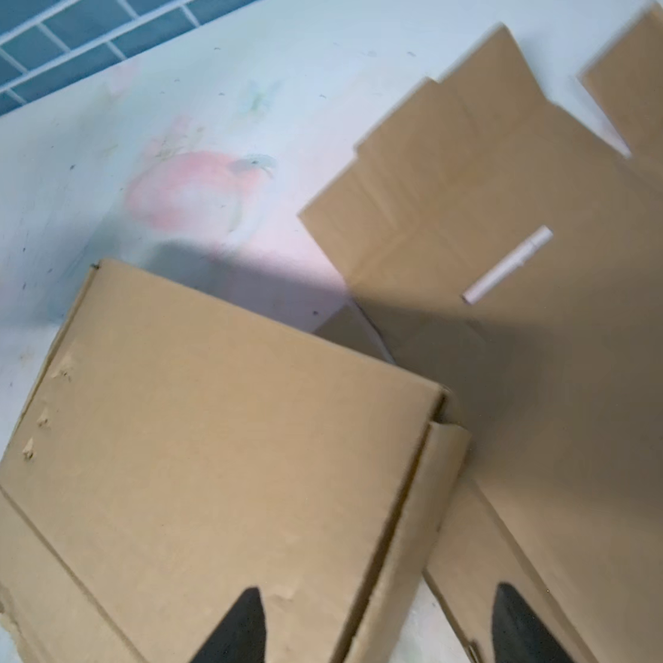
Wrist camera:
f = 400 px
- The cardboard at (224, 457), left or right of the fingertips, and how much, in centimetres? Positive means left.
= 6.9
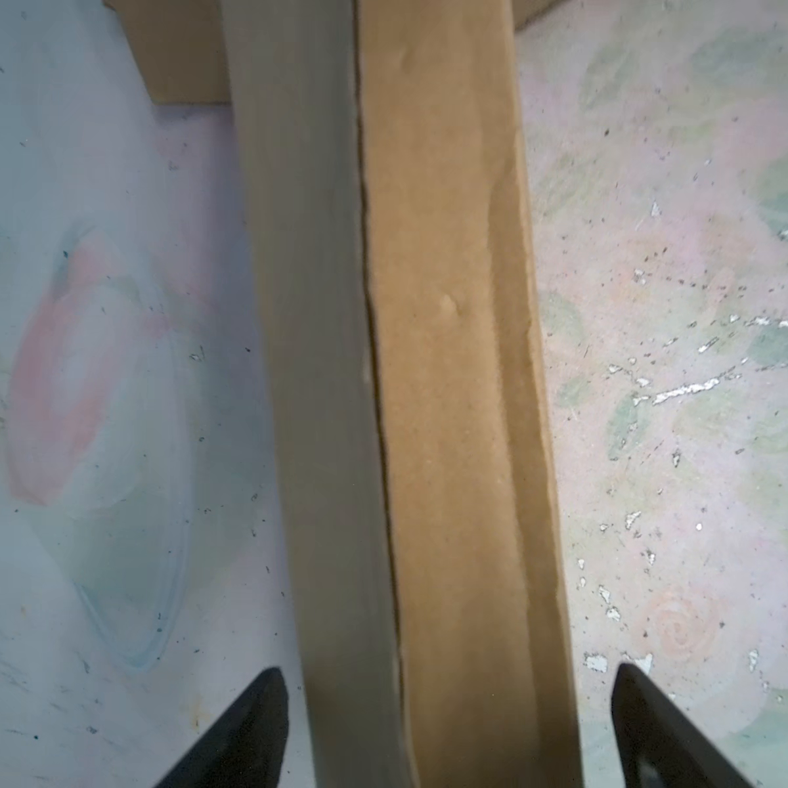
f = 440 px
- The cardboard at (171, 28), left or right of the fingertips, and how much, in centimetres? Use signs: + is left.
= 14.3
